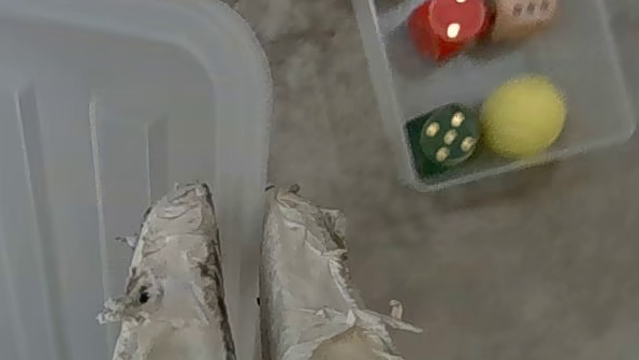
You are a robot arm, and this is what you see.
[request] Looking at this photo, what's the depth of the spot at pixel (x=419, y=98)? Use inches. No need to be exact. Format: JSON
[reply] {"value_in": 26}
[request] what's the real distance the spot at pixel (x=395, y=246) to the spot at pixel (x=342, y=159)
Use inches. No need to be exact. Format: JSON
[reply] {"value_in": 4}
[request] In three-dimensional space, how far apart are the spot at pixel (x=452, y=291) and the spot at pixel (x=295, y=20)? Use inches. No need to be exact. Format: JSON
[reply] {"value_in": 11}
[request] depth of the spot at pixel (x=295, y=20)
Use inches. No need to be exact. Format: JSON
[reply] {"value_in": 26}
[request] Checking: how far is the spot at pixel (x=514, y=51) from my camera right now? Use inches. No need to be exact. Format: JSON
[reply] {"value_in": 26}
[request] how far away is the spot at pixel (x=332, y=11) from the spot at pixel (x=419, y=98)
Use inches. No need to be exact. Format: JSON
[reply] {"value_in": 4}
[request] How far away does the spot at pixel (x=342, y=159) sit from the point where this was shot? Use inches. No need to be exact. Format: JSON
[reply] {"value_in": 26}
